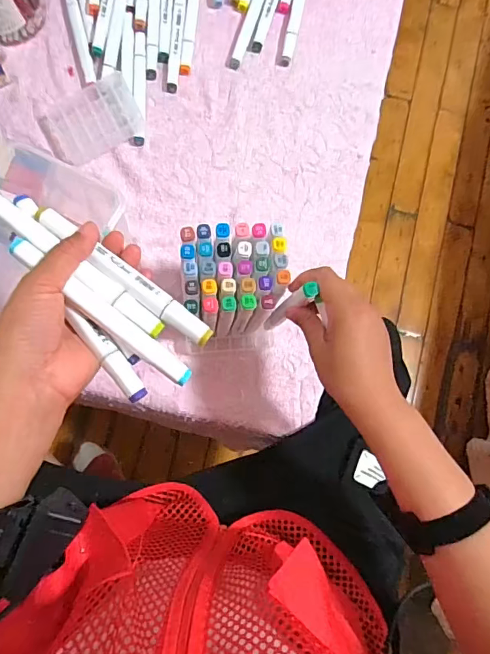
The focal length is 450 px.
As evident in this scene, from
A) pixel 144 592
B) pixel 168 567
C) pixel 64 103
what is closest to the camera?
pixel 144 592

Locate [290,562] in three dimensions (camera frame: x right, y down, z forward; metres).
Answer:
(0.035, 0.185, 0.341)

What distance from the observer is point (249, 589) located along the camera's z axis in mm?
333

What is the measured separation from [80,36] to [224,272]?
420mm

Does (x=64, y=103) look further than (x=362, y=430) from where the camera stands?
Yes

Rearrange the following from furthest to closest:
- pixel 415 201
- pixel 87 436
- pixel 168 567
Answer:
pixel 415 201
pixel 87 436
pixel 168 567

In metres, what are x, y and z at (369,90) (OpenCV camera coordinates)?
(0.167, -0.317, 0.643)

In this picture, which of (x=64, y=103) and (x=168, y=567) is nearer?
(x=168, y=567)

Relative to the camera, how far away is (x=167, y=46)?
61.8 cm

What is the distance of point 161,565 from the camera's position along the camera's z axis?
0.370 metres

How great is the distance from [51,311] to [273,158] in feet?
1.357

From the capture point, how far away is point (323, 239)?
23.71 inches

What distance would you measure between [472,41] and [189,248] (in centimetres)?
125.5

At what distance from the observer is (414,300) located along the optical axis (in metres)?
1.116

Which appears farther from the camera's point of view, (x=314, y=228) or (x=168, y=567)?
(x=314, y=228)

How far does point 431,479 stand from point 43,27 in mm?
709

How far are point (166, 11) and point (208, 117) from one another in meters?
0.150

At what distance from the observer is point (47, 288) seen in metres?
0.295

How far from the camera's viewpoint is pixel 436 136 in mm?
1214

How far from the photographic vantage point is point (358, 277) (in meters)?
1.101

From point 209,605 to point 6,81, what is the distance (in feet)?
2.142

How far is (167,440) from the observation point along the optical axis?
99.4 cm

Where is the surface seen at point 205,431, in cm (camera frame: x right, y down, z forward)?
(-6.4, 17.2, 71.9)
